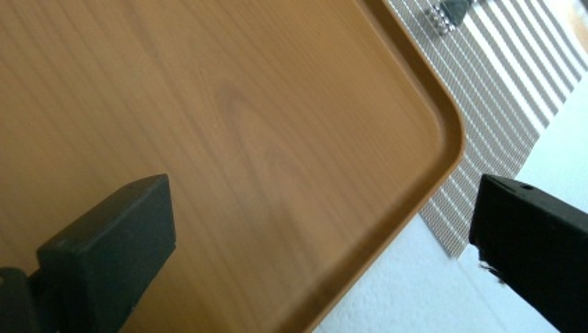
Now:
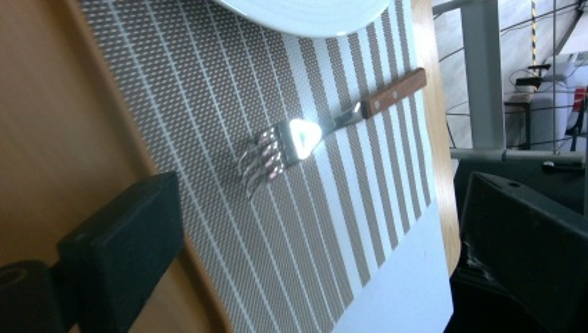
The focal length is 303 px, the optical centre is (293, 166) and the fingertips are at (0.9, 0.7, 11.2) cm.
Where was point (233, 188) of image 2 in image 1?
[422, 39]
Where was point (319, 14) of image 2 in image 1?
out of view
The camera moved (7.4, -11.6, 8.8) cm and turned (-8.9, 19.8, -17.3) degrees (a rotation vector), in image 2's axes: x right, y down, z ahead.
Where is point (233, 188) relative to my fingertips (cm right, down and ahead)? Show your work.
Match in image 1: (422, 39)
Lens distortion: small
Without the rotation = (422, 39) rotated by (8.9, -19.8, 17.3) degrees = (353, 25)
Disparity in y = 25 − 188 = -163 px
Pixels from centre = 25 − 166 = -141 px
Depth = (focal length × move down − pixels from centre × move ahead) ÷ disparity = (303 × (-11.6) − (-141) × 8.8) ÷ (-163) = (-3514.8 − (-1240.8)) ÷ (-163) = -2274 ÷ (-163) = 14.0 cm
Right of the camera = (x − centre x) × depth ÷ focal length = (233 − 293) × 14.0 ÷ 303 = -2.8 cm
Down from the camera = (y − centre y) × depth ÷ focal length = (188 − 166) × 14.0 ÷ 303 = 1.0 cm
From the fingertips = (right, down, depth) − fingertips = (-2.8, 1.0, 14.0) − (0.9, 0.7, 11.2) = (-3.7, 0.3, 2.8) cm
Between the fingers? no
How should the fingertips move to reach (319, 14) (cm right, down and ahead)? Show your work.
Match in image 1: out of view, so can't triangulate
Estimated depth ≈ 12.5 cm
Right of the camera = (x − centre x) × depth ÷ focal length = (319 − 293) × 12.5 ÷ 303 = 1.1 cm
Down from the camera = (y − centre y) × depth ÷ focal length = (14 − 166) × 12.5 ÷ 303 = -6.3 cm
From the fingertips = (right, down, depth) − fingertips = (1.1, -6.3, 12.5) − (0.9, 0.7, 11.2) = (0.2, -7.0, 1.3) cm
Between the fingers? no
